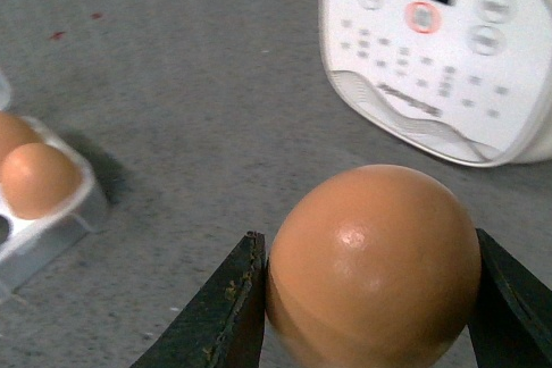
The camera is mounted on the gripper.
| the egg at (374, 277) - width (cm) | 4 |
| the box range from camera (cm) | 24 |
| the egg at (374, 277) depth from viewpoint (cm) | 8 |
